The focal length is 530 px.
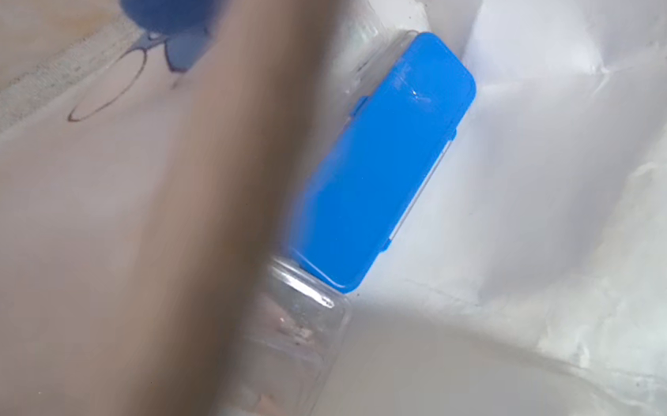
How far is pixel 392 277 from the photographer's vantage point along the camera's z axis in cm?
28.8

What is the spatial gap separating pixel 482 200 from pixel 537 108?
0.06m

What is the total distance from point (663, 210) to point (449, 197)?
11.7cm

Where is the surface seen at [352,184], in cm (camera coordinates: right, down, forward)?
(1.3, -1.1, 28.9)

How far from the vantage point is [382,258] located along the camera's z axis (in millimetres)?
292

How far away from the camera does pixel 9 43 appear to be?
307 millimetres

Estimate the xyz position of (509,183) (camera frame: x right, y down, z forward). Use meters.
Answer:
(0.102, -0.013, 0.293)

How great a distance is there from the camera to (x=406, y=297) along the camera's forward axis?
0.28m

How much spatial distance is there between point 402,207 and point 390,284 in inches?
1.59

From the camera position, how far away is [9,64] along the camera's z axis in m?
0.30

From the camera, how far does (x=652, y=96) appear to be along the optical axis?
9.30 inches

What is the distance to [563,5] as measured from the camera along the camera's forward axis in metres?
0.27

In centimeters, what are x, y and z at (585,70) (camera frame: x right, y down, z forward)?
(13.9, -7.0, 27.4)

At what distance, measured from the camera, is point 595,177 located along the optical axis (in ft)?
0.81

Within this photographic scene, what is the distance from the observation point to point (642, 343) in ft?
0.66
